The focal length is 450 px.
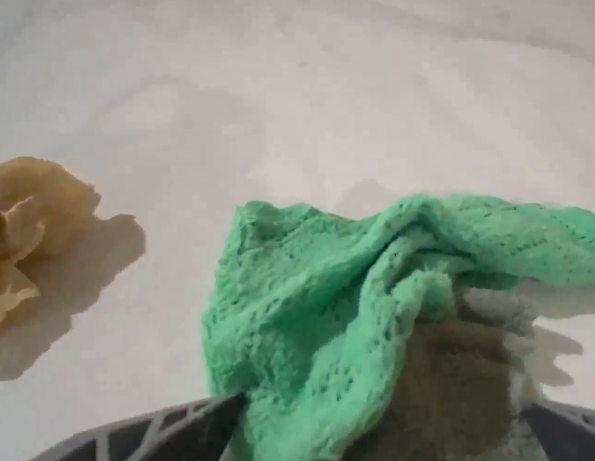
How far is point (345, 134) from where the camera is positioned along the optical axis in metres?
0.226

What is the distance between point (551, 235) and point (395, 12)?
0.921 ft

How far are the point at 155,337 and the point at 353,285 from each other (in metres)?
0.065

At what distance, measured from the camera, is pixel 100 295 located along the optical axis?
160 mm

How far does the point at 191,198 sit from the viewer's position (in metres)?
0.195

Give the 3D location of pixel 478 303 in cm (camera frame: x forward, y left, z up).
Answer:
(12.7, -5.3, -2.1)

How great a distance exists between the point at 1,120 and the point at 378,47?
0.767 ft

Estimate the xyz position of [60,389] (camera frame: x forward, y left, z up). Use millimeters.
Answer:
(134, 71, -46)

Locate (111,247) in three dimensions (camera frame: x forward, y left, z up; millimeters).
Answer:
(178, 70, -6)

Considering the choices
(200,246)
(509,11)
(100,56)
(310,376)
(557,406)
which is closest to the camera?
(557,406)

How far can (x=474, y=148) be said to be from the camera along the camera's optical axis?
211mm

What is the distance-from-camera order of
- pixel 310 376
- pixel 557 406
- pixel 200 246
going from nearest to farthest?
pixel 557 406 < pixel 310 376 < pixel 200 246

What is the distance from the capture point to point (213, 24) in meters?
0.347

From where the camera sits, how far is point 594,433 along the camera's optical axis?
0.230ft

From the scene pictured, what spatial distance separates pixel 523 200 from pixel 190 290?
0.138m

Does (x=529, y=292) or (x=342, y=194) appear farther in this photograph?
(x=342, y=194)

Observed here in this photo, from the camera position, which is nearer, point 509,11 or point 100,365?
point 100,365

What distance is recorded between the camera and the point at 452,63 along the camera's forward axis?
11.21 inches

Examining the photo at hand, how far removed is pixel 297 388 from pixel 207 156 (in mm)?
134

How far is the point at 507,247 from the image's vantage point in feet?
0.440

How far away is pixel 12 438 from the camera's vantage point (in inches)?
4.86

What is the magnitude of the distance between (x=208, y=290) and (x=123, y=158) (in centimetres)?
9.8

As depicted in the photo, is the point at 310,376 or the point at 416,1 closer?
the point at 310,376
